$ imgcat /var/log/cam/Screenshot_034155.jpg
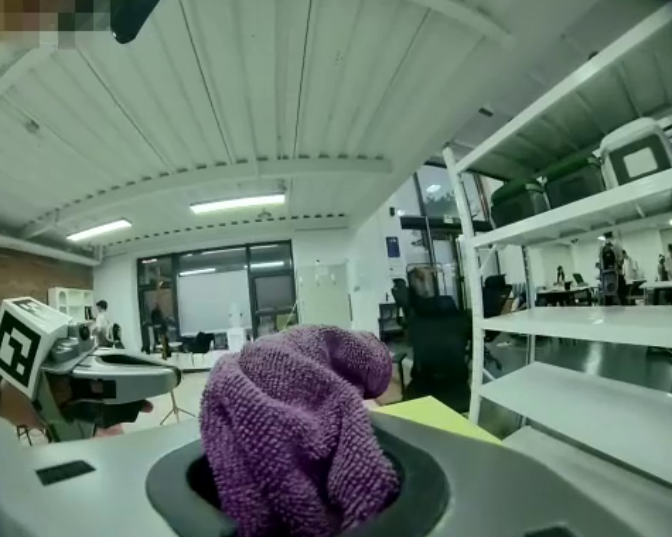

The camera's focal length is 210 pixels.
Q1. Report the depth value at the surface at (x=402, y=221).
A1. 17.2 feet.

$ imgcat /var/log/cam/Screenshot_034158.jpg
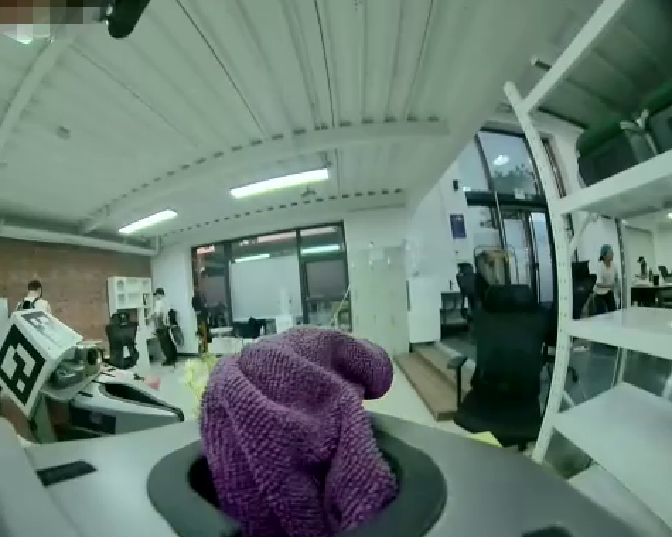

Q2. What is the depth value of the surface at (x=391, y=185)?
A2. It's roughly 12.2 feet from the lens.

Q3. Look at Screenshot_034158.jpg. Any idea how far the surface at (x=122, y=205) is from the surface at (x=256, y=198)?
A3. approx 7.2 feet

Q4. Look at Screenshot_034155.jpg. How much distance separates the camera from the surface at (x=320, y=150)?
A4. The surface at (x=320, y=150) sits about 7.9 feet away.

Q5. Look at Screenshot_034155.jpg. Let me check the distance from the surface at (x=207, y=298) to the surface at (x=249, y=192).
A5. 8.0 feet or so.

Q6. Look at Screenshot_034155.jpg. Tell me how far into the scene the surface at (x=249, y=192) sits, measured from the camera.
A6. The camera is 9.9 feet from the surface at (x=249, y=192).

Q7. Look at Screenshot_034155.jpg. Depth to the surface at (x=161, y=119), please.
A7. It's about 4.5 feet away.

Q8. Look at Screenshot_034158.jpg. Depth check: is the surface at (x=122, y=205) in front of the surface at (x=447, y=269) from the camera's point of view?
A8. Yes

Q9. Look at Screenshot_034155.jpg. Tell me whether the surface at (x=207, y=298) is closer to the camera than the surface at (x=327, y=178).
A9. No

